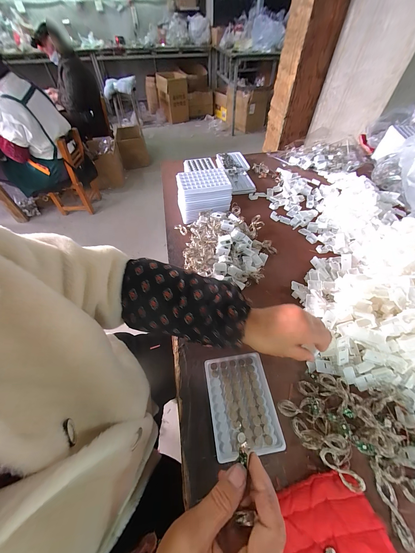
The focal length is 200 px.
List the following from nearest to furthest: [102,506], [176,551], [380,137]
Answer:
1. [176,551]
2. [102,506]
3. [380,137]

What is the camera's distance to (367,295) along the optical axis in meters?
0.347

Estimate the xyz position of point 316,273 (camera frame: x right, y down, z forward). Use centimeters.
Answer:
(23.1, -0.6, 43.1)

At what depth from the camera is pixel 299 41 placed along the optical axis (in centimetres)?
95.5

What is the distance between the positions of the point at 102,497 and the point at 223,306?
0.227 metres

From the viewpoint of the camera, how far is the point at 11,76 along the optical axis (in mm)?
1134

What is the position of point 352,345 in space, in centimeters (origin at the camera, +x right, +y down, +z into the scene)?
(24.4, 11.7, 34.4)

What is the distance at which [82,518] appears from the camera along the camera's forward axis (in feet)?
0.588

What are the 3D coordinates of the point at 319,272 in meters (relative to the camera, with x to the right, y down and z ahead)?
(0.238, -0.008, 0.433)

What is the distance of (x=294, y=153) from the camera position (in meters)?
0.778

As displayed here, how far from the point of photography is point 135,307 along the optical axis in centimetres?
27.3

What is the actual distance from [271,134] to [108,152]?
158.5 centimetres

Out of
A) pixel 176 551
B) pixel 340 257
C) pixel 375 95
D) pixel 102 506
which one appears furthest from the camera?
pixel 375 95

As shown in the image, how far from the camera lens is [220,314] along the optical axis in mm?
255

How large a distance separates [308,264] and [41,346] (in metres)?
0.490

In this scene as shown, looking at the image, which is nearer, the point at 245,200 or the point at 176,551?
the point at 176,551

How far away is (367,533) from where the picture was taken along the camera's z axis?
0.230m

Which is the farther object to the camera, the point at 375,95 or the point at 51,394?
the point at 375,95

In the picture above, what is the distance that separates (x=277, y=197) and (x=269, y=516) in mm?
649

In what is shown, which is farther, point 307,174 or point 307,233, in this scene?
point 307,174

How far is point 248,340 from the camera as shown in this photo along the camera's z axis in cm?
27.4

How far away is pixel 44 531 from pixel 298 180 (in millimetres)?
835

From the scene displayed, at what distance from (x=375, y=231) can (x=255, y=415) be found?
0.481m
